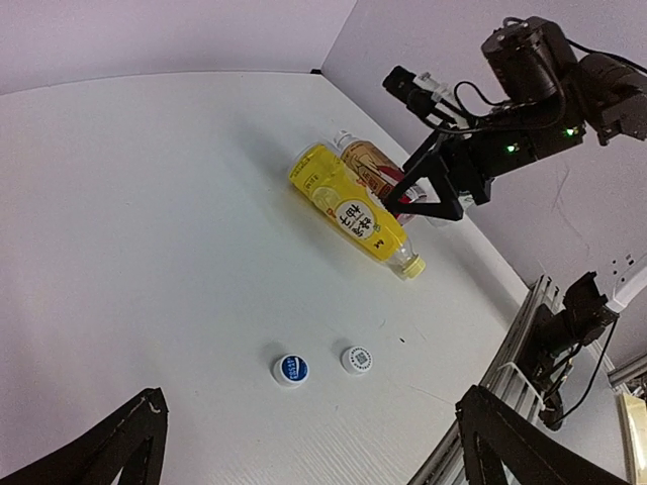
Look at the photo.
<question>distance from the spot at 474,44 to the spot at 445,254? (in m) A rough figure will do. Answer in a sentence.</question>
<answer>A string stretched from the spot at 474,44 to the spot at 445,254 would measure 0.44 metres.</answer>
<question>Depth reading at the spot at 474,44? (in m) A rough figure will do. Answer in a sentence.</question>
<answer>Measured from the camera, the spot at 474,44 is 0.58 metres away.</answer>
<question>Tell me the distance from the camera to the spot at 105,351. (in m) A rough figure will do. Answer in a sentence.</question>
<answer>Relative to the camera, the spot at 105,351 sits at a depth of 0.24 metres.</answer>
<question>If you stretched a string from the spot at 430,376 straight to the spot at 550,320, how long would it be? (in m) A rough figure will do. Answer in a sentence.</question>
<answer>The real-world distance between the spot at 430,376 and the spot at 550,320 is approximately 0.27 metres.</answer>
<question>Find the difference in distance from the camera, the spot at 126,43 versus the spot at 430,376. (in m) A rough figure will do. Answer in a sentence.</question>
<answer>Depth-wise, the spot at 126,43 exceeds the spot at 430,376 by 0.11 metres.</answer>
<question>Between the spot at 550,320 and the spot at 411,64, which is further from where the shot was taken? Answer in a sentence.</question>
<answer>Of the spot at 411,64 and the spot at 550,320, the camera is farther from the spot at 411,64.</answer>
